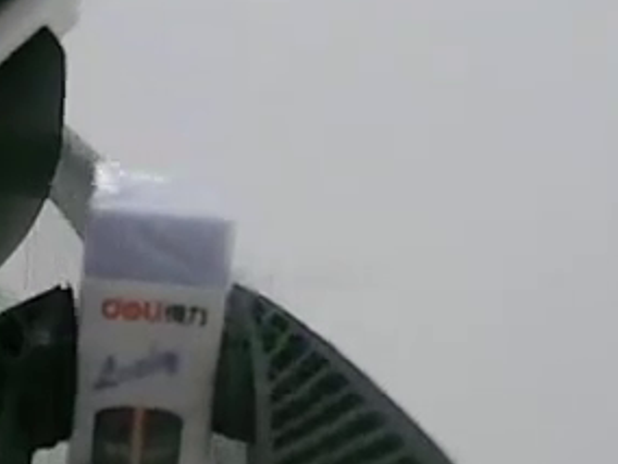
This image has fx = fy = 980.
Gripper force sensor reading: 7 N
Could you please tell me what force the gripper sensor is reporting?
The gripper force sensor is reporting 7 N.

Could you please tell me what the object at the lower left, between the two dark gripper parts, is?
It is an eraser in a printed sleeve.

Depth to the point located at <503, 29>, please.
Somewhere near 47.6 cm.

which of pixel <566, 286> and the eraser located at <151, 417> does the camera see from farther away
It's pixel <566, 286>.

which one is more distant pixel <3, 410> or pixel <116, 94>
Farther: pixel <116, 94>

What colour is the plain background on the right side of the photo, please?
The background there is light grey.

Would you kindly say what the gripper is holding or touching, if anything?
A white deli eraser

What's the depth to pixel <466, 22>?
48.4 cm from the camera.

